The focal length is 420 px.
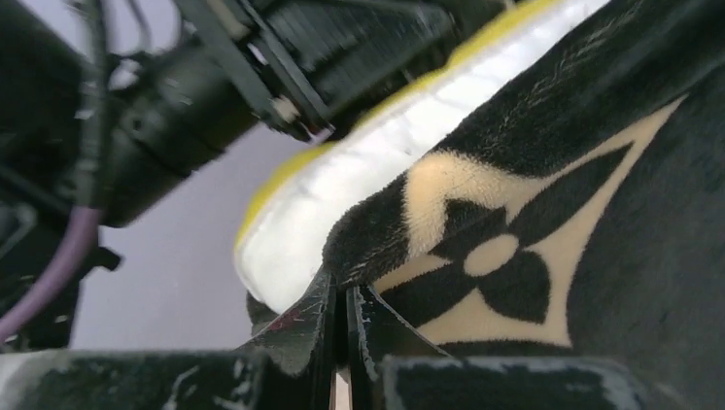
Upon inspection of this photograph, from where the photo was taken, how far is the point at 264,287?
0.209 meters

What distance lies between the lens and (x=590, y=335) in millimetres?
152

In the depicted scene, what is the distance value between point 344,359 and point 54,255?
0.164 metres

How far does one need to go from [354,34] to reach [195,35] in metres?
0.073

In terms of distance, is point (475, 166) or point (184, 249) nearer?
point (475, 166)

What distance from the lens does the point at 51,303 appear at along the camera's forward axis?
0.201m

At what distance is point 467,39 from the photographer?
203 mm

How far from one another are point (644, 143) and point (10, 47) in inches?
9.66

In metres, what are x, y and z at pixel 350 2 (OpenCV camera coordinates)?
(-0.006, -0.094, 0.195)

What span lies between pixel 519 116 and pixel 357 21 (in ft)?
0.339

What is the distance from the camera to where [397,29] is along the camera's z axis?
198mm

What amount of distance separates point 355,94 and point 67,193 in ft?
0.473

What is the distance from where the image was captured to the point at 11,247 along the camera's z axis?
18.3 cm

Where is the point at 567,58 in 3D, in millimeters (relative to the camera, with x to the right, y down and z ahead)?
(60, -43, 125)

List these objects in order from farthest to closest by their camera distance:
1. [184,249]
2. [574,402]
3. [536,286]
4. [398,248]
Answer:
[184,249] > [536,286] > [398,248] > [574,402]

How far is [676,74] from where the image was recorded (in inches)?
5.37

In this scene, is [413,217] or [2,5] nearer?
[413,217]

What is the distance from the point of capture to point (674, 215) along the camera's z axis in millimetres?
147

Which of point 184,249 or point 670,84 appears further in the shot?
point 184,249

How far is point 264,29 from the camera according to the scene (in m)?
0.187

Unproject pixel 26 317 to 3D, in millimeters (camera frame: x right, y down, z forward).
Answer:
(-152, 51, 185)

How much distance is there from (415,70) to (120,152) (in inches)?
5.75

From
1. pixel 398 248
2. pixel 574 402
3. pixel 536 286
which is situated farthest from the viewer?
pixel 536 286
